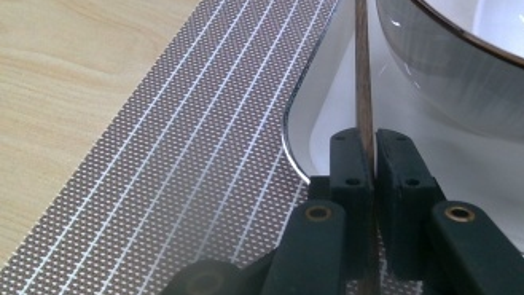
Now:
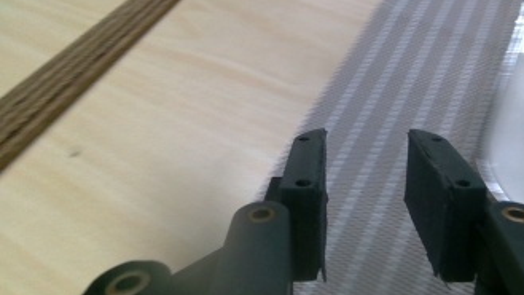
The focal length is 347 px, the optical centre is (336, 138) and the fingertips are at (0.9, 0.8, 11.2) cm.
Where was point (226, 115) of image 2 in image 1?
[28, 115]
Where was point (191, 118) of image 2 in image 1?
out of view
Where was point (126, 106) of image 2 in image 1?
out of view
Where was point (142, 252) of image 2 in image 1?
out of view
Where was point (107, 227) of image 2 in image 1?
out of view
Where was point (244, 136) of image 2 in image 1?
[45, 136]
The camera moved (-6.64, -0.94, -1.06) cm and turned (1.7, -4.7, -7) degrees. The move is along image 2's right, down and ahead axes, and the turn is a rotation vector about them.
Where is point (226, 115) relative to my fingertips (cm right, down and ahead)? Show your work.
Same point in image 1: (28, 115)
Lens distortion: small
With the camera's turn undone = (28, 115) rotated by (-1.7, 4.7, 7) degrees = (80, 93)
Parallax in x = 80 - 226 = -146 px
Pixels from centre = 80 - 336 = -256 px
Depth = (focal length * move right - pixels from centre * move ahead) / parallax = (347 * (-6.64) - (-256) * (-1.06)) / (-146) = (-2304.08 - 271.36) / (-146) = -2575.44 / (-146) = 17.6 cm
Right of the camera = (x - centre x) * depth / focal length = (226 - 336) * 17.6 / 347 = -5.6 cm
Down from the camera = (y - centre y) * depth / focal length = (115 - 138) * 17.6 / 347 = -1.2 cm
Offset = (right, down, depth) - fingertips = (-5.6, -1.2, 17.6) - (0.9, 0.8, 11.2) = (-6.5, -2.0, 6.4) cm
Would the fingertips close on that exact spot? no
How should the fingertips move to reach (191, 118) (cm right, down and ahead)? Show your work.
Same point in image 1: out of view, so can't triangulate
Depth by eye ~ 17.3 cm
Right of the camera = (x - centre x) * depth / focal length = (191 - 336) * 17.3 / 347 = -7.2 cm
Down from the camera = (y - centre y) * depth / focal length = (118 - 138) * 17.3 / 347 = -1.0 cm
Offset = (right, down, depth) - fingertips = (-7.2, -1.0, 17.3) - (0.9, 0.8, 11.2) = (-8.1, -1.8, 6.1) cm
Would the fingertips close on that exact spot? no
